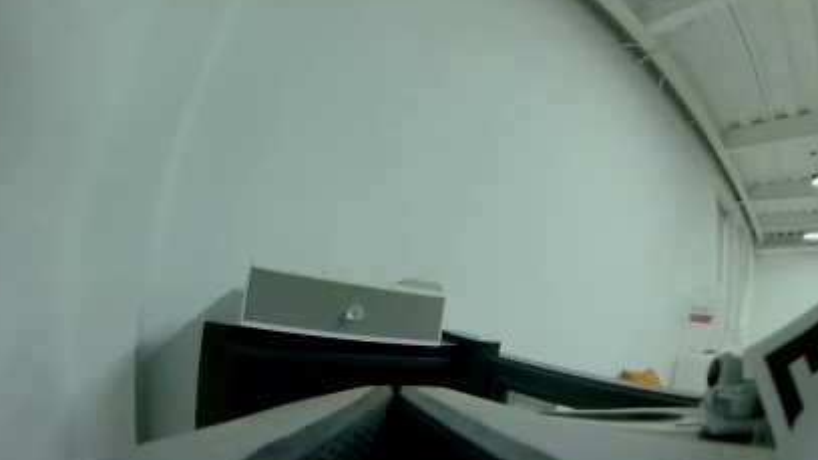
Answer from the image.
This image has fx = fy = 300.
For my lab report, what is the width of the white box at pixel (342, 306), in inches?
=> 2.3 in
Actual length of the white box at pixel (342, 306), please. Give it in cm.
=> 23.8 cm
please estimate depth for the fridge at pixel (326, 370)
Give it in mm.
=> 340 mm
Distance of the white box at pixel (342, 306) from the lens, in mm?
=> 336 mm
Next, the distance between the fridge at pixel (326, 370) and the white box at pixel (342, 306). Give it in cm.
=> 8.4 cm
